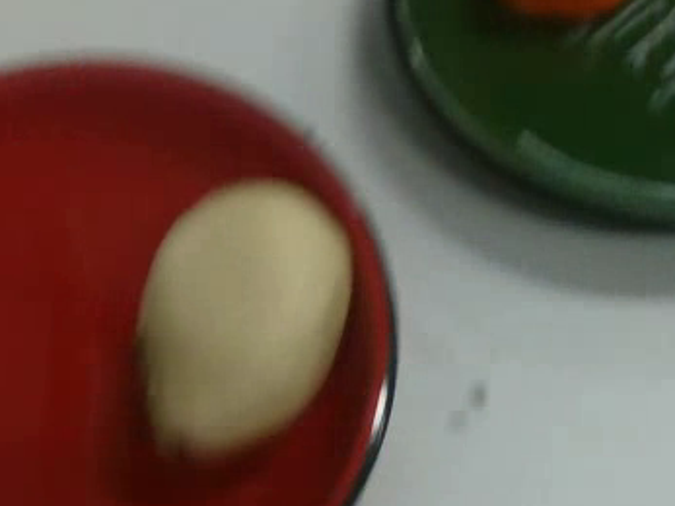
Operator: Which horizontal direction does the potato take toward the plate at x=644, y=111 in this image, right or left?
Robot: right
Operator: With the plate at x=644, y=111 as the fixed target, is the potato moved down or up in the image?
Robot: up
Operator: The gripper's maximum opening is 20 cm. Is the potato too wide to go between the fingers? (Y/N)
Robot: N
